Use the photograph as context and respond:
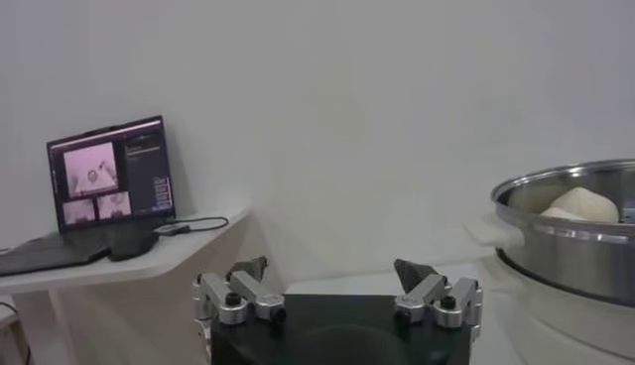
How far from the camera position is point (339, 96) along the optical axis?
0.72 metres

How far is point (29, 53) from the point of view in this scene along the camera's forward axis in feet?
2.76

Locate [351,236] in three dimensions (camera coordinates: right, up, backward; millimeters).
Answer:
(76, -123, -762)

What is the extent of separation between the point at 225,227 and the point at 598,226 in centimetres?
55.3

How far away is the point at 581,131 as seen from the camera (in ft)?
2.11

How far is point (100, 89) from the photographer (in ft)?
2.69

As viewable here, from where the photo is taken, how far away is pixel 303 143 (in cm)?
75.0

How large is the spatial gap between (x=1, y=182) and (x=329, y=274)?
95.7 cm

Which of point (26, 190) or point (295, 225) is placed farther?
point (26, 190)

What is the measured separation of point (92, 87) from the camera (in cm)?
82.3

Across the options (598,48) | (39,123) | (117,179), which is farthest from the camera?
(39,123)

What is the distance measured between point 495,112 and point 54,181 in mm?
1079

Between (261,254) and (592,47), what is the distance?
819mm

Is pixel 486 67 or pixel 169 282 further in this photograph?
pixel 169 282

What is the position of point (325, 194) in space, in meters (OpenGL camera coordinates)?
(0.016, -0.026, -0.759)

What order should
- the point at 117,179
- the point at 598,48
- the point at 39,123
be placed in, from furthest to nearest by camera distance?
the point at 39,123
the point at 117,179
the point at 598,48

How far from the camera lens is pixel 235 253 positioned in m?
0.82

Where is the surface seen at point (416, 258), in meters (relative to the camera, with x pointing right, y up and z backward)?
(0.221, -0.170, -0.743)

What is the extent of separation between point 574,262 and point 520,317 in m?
0.14

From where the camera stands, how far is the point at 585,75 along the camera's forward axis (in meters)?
0.63

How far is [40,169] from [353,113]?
0.86 metres

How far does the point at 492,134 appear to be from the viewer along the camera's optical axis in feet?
2.22

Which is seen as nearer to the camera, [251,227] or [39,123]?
[251,227]
